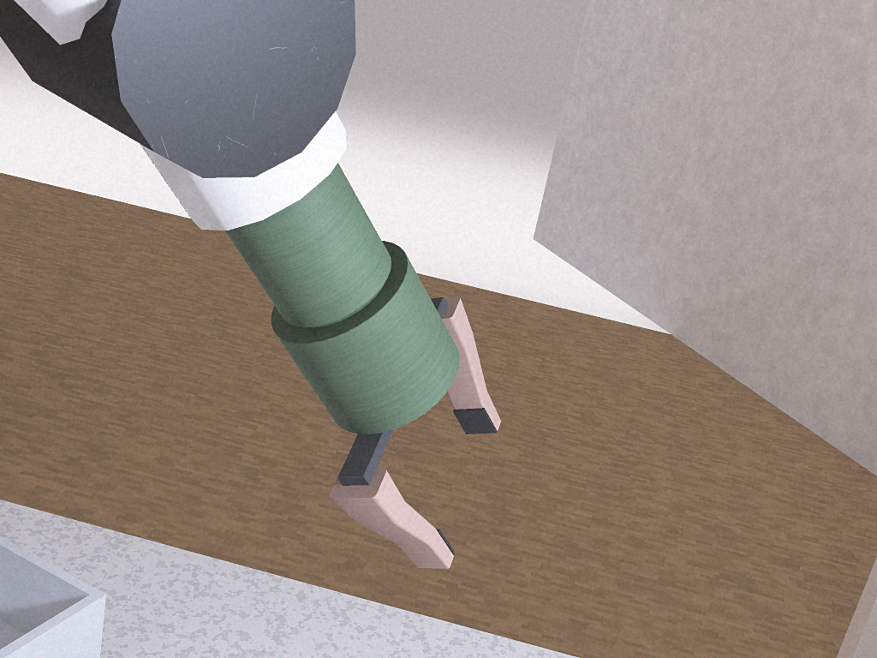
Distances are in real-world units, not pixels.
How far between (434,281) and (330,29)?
4677 mm

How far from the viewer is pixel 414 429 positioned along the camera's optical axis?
3.513m

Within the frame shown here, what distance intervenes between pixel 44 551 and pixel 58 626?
0.216 metres

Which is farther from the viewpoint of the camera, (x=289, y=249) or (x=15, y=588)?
(x=15, y=588)

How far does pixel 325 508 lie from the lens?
2945 mm

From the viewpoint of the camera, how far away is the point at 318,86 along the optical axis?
366mm

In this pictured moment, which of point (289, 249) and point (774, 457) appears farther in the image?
point (774, 457)

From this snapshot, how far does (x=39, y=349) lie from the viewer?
3.531 meters

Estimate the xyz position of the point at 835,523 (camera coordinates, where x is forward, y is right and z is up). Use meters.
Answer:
(3.469, 1.312, -0.644)

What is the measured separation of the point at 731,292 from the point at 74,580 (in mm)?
4115

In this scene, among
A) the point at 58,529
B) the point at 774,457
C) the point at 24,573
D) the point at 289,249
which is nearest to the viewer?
the point at 289,249

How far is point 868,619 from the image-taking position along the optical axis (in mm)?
2363

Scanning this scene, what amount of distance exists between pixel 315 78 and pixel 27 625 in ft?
2.192

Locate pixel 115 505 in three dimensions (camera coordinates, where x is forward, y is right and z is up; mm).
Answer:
(2760, -850, -463)

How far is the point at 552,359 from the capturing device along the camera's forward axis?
437.3 centimetres

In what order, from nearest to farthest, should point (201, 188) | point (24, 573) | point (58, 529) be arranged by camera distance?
1. point (201, 188)
2. point (24, 573)
3. point (58, 529)

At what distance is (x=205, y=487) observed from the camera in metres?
2.924

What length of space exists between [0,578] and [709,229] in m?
4.252

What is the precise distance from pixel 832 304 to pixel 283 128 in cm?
406.6

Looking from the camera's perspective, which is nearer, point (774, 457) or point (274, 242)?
point (274, 242)

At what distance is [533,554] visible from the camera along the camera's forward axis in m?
2.932

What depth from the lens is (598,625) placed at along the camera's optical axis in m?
2.680

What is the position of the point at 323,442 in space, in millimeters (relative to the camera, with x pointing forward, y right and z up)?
(3305, -363, -357)
